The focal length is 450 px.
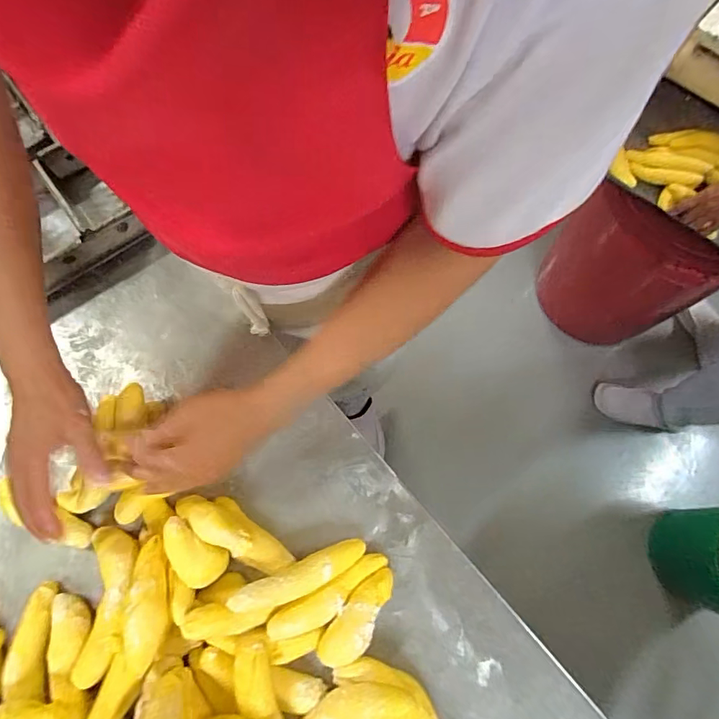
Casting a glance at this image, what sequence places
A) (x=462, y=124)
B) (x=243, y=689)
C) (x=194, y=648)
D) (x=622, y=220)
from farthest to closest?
(x=622, y=220) → (x=194, y=648) → (x=243, y=689) → (x=462, y=124)

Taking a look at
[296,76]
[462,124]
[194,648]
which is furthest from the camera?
[194,648]

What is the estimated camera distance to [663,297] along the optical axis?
3.789 ft

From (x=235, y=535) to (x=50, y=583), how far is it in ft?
0.716

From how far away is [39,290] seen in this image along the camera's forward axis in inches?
16.60

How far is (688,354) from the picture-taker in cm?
137.6

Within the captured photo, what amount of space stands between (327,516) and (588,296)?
3.794 feet

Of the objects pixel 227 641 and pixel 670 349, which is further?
pixel 670 349

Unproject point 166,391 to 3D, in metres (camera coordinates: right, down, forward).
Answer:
(-0.238, 0.040, 0.561)

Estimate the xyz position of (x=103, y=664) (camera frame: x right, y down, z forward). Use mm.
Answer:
(-257, 306, 456)

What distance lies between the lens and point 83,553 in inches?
20.41

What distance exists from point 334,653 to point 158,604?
0.589 feet

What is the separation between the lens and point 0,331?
1.328 feet

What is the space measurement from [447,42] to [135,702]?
0.590m

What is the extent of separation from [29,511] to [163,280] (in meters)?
0.317

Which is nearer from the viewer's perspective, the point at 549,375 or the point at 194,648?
the point at 194,648

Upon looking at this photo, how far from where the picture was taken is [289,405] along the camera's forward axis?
0.445 metres

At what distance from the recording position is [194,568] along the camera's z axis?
452 mm

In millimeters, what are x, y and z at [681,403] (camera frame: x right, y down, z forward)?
(901, 122, 1273)

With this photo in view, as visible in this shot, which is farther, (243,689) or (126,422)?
(126,422)

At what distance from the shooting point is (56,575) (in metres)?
0.505

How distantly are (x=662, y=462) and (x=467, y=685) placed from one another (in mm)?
1233

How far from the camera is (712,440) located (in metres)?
1.295
